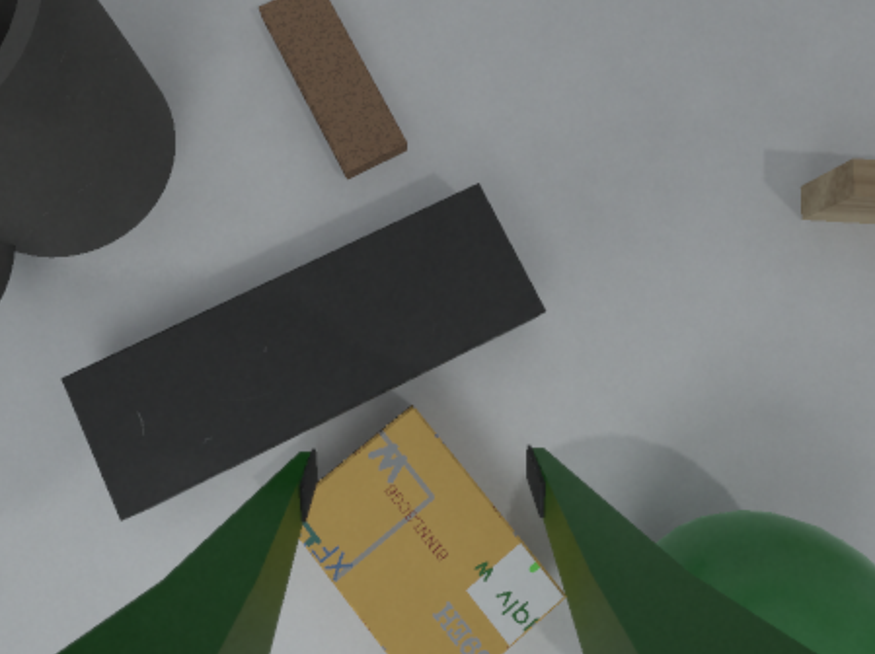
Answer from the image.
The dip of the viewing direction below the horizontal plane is 82°.
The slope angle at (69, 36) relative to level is 90°.
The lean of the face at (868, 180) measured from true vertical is 90°.
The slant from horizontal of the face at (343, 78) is 0°.
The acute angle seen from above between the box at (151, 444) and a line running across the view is 27°.
